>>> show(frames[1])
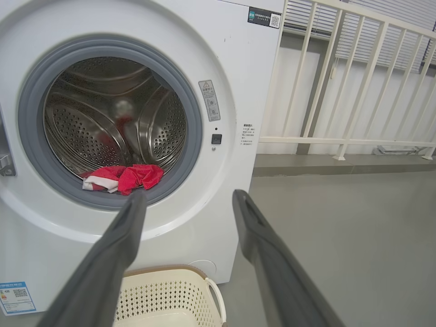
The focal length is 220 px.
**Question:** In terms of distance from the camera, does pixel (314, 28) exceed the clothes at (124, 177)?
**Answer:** Yes

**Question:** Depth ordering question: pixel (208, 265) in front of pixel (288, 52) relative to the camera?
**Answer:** Yes

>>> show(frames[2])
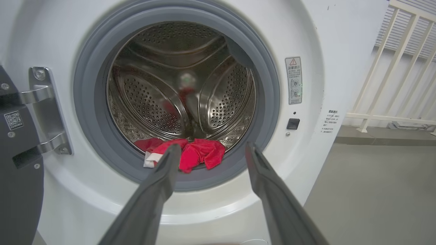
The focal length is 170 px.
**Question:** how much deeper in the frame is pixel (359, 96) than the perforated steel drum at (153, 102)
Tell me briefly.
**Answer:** Something like 75.0 centimeters.

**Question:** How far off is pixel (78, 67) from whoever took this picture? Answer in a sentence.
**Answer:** That's 22.2 centimeters.

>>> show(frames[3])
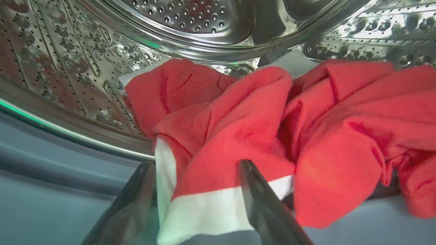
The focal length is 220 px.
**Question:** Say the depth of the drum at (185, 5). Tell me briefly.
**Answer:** Roughly 34.8 centimeters.

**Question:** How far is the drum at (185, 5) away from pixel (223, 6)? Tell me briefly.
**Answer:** Best guess: 5.8 centimeters.

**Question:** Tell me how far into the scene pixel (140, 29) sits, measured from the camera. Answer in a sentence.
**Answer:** Its depth is about 34.7 centimeters.

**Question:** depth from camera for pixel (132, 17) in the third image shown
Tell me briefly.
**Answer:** 34.0 centimeters.

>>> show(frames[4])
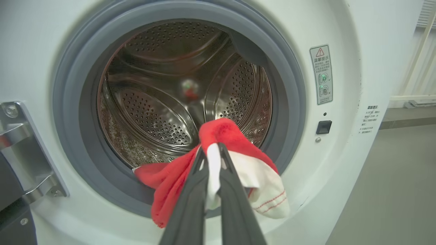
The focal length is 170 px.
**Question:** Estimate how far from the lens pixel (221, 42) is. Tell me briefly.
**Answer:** Close to 47.1 centimeters.

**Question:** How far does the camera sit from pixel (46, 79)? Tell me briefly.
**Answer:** Approximately 16.9 centimeters.

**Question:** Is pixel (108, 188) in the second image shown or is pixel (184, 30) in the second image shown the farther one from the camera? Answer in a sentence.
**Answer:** Pixel (184, 30) in the second image shown, it's more distant.

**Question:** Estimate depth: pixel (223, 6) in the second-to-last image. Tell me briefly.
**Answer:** About 35.2 centimeters from the camera.

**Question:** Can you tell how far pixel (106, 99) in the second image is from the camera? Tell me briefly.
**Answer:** Roughly 28.3 centimeters from the viewpoint.

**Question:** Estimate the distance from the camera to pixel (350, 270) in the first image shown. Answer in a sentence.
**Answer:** The depth is 82.1 centimeters.

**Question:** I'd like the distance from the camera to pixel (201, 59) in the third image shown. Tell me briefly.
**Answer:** 37.1 centimeters.

